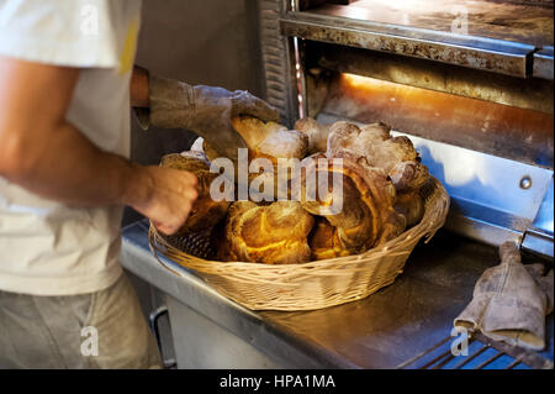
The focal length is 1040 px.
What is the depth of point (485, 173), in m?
1.997
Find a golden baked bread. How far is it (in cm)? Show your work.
Position in the image: (355, 205)
Edges: (318, 153), (373, 245)
Span in pixels = sqrt((373 - 318)^2 + (245 - 153)^2) = 107 px
Real span ≈ 18.5 cm
Depth = focal length * real span / span in pixels = 1040 * 18.5 / 107 = 179.8 cm
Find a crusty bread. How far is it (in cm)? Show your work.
Position in the image: (386, 161)
Edges: (339, 121), (423, 209)
Span in pixels = sqrt((423 - 339)^2 + (209 - 121)^2) = 122 px
Real span ≈ 22.8 cm
Depth = focal length * real span / span in pixels = 1040 * 22.8 / 122 = 194.4 cm
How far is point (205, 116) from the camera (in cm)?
193.1
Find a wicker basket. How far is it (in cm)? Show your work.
Position in the image: (307, 274)
Edges: (167, 267), (443, 222)
Span in pixels = sqrt((443 - 167)^2 + (267 - 222)^2) = 280 px
Real span ≈ 49.5 cm
Depth = focal length * real span / span in pixels = 1040 * 49.5 / 280 = 183.9 cm
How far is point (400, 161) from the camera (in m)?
1.944
